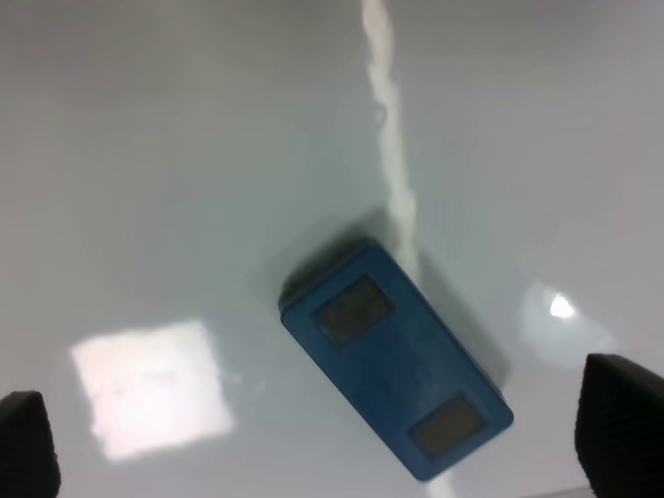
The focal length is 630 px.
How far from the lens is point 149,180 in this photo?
0.922 ft

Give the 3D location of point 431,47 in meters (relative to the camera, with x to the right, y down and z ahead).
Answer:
(0.043, -0.090, 0.282)

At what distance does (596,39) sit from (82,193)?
236mm

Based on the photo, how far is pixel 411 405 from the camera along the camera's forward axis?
11.42 inches

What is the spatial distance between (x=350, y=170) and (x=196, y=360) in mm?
115

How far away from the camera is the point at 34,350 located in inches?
11.37

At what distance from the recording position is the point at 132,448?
304 mm

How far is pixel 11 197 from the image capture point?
0.904 feet

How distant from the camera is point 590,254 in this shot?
0.305 m

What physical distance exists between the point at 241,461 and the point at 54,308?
0.114 m

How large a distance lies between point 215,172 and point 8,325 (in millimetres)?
115

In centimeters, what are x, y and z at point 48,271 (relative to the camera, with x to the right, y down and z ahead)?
(-12.6, 0.9, 28.2)

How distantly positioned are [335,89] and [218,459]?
0.185m

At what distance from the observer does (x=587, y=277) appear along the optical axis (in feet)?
1.008

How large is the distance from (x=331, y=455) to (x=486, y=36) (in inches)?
8.31

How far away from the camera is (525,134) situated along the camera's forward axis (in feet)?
0.959

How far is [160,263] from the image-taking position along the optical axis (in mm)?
285

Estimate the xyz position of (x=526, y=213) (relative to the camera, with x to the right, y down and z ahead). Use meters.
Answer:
(0.091, -0.017, 0.300)
